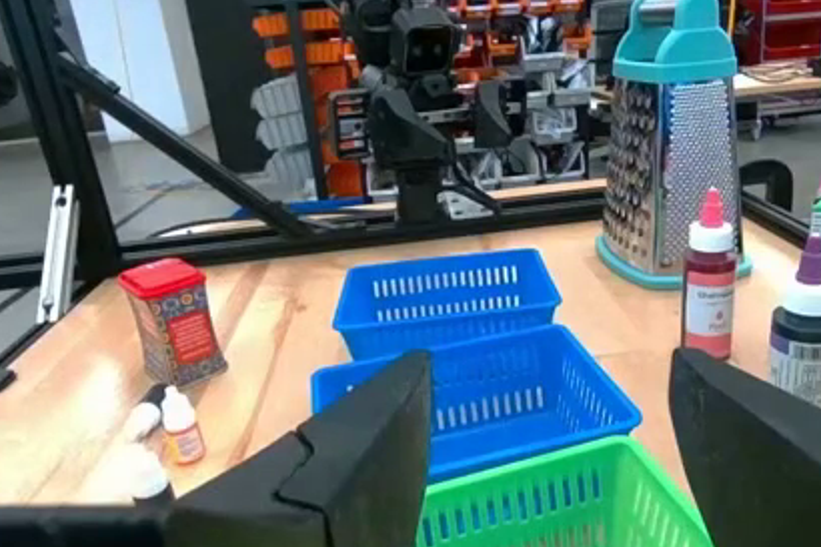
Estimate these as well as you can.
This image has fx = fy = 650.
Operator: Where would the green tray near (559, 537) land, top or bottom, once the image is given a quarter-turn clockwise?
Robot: Bottom
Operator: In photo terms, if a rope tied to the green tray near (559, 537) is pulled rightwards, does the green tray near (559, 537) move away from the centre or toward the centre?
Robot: Away from the centre
